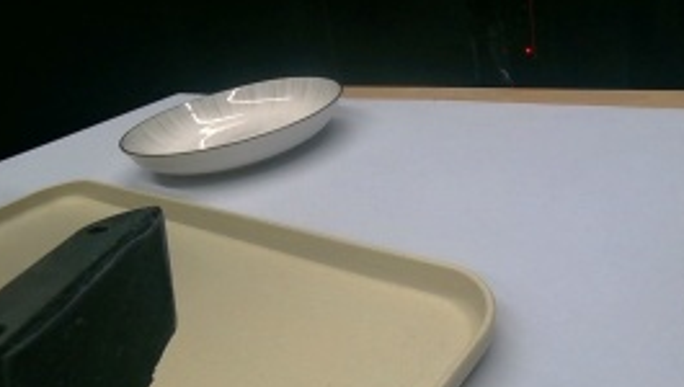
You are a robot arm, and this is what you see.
The spot at <566, 60> to the ribbed white plate @ <236, 125>, how far? [millimetres]
Around 1503 millimeters.

please estimate depth for the spot at <509, 359>
[millimetres]
Its depth is about 186 millimeters.

Given the spot at <450, 1> and the ribbed white plate @ <236, 125>, return the one farther from the camera.
The spot at <450, 1>, I'd say.

Which is closest to the camera between the spot at <674, 238> and the spot at <566, 60>?
The spot at <674, 238>, it seems.

